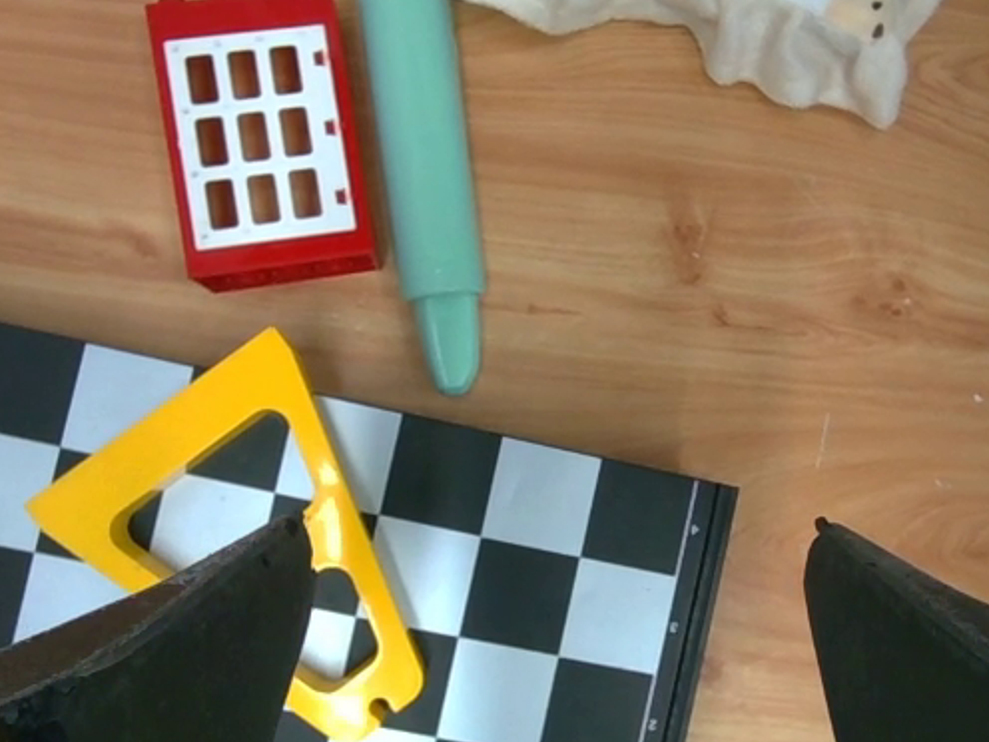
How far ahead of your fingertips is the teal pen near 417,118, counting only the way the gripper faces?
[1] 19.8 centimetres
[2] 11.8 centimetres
[1]
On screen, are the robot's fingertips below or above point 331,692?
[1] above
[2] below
[1]
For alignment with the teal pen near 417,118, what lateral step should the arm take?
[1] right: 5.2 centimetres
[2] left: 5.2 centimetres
[2]
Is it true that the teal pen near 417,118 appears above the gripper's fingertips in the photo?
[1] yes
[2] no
[1]
